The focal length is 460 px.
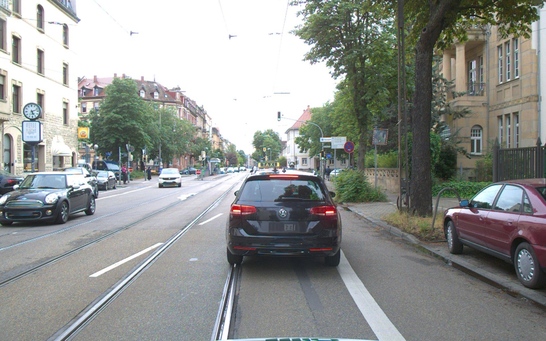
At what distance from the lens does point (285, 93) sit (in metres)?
46.1

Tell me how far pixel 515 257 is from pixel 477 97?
80.2 ft

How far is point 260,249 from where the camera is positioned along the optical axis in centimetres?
625

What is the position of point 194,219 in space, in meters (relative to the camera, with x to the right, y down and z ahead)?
(-2.50, 1.48, 13.83)

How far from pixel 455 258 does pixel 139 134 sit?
196 ft

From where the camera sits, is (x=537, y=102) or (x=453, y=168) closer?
(x=537, y=102)

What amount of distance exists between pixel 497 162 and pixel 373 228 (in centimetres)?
687

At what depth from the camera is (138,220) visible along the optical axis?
13.6 m

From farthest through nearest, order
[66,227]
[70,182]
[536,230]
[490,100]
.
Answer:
[490,100], [70,182], [66,227], [536,230]

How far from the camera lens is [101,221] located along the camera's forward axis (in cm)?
1349

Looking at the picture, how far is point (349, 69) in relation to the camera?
20771 mm

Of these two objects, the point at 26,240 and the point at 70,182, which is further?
the point at 70,182

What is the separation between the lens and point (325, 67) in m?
25.7

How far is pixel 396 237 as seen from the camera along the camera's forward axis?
10895 mm

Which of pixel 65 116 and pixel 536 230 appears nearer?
pixel 536 230

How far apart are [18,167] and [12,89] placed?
17.8 ft

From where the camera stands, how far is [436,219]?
11078 millimetres

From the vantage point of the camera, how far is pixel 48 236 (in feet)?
34.8

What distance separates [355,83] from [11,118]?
25331 millimetres

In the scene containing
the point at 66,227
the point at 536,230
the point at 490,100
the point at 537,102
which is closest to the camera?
the point at 536,230

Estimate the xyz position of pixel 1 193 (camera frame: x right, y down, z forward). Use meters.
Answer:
(-13.64, 1.24, 22.69)

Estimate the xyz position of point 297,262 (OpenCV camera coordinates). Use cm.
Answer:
(31, 140, 713)

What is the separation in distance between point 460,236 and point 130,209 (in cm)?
1226
